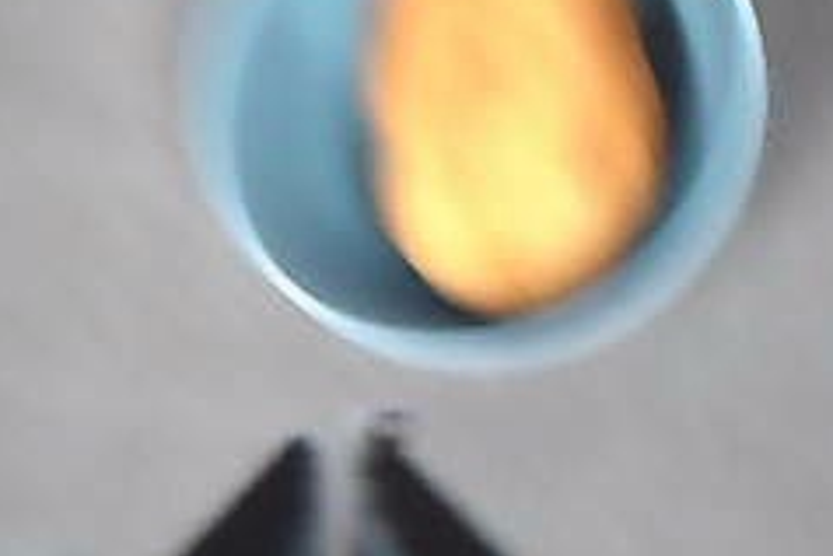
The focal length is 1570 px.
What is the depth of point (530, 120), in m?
0.332
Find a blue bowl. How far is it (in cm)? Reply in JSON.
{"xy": [274, 36], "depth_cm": 37.5}
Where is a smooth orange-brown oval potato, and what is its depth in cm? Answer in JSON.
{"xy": [509, 78], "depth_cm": 33.4}
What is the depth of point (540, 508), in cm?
37.1
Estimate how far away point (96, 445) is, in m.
0.404
